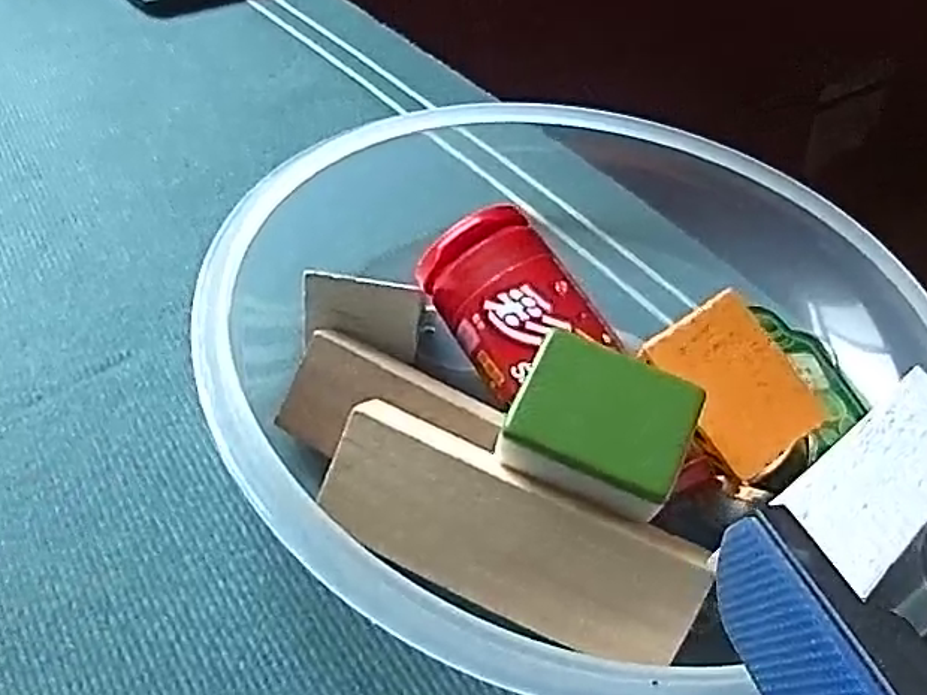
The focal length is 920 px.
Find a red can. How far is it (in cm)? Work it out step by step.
Location: (492, 278)
Edge pixels: (458, 340), (564, 267)
Apparent span = sqrt((564 - 458)^2 + (340 - 267)^2) = 129 px
Actual span ≈ 3.3 cm
Depth = focal length * actual span / apparent span = 920 * 3.3 / 129 = 23.5 cm
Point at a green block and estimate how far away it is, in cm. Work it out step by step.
Location: (601, 420)
Edge pixels: (573, 490), (629, 356)
Apparent span = sqrt((629 - 573)^2 + (490 - 356)^2) = 145 px
Actual span ≈ 3.1 cm
Depth = focal length * actual span / apparent span = 920 * 3.1 / 145 = 19.7 cm
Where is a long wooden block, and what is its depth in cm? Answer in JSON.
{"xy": [618, 589], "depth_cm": 17.9}
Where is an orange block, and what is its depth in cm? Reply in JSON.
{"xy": [758, 407], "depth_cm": 20.2}
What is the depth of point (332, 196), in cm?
28.7
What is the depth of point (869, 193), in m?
1.325
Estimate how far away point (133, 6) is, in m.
0.464
